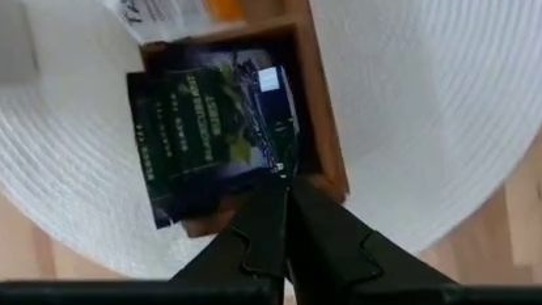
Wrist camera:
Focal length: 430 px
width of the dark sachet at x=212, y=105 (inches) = 2.9
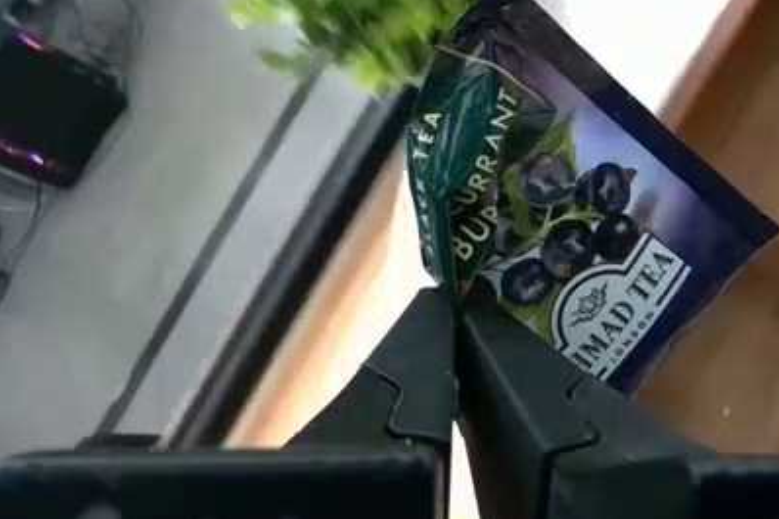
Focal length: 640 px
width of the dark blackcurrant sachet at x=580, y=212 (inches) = 1.6
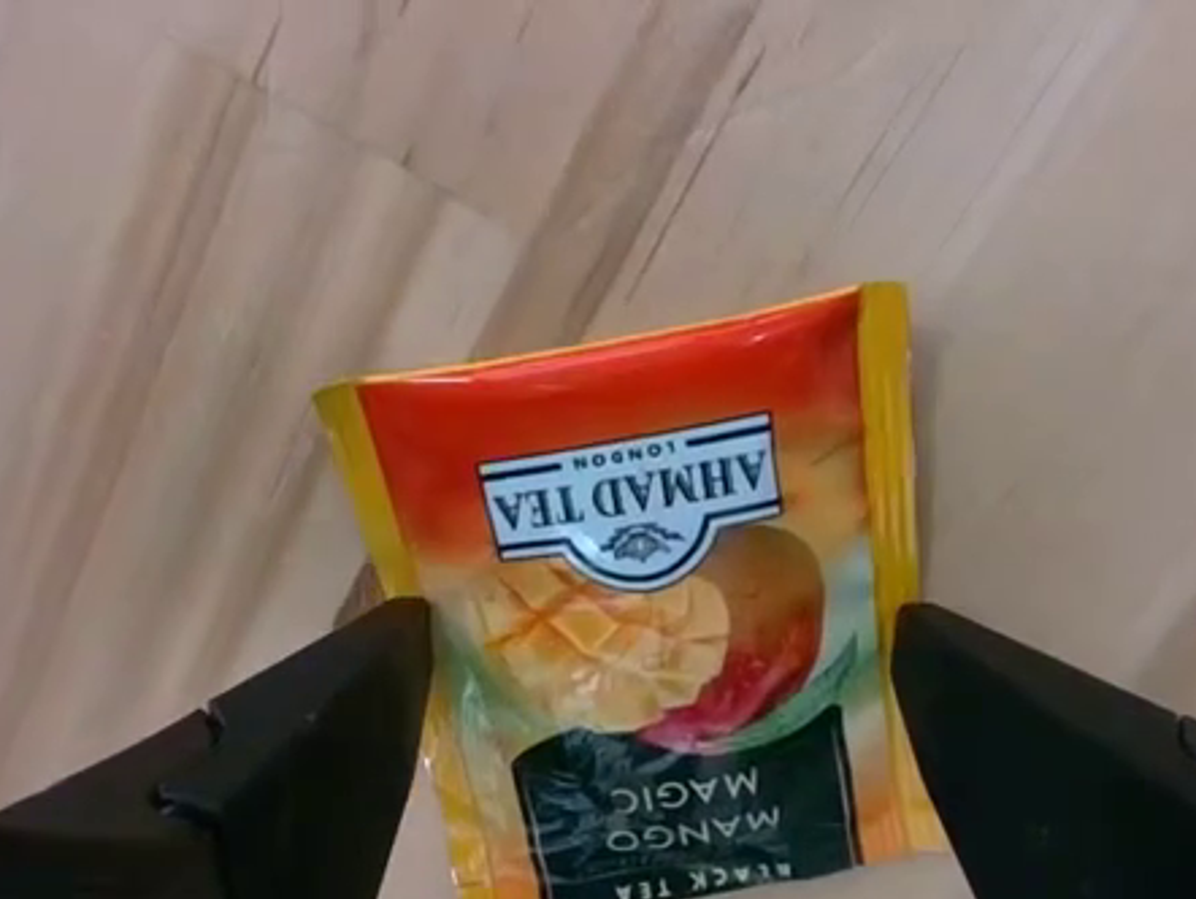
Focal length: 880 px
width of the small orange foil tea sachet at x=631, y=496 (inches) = 2.2
